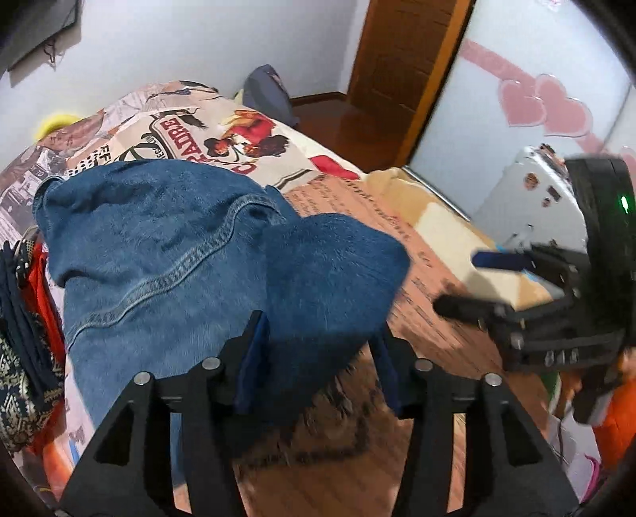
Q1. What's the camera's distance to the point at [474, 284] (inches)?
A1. 10.4 in.

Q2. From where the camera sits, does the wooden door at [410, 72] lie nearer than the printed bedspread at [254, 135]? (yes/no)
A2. No.

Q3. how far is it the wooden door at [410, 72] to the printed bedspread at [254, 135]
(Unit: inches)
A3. 62.7 in.

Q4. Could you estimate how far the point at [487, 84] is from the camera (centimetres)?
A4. 60.6 cm.

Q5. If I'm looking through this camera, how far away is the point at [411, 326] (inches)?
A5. 9.1 in.

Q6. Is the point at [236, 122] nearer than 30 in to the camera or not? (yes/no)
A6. Yes.

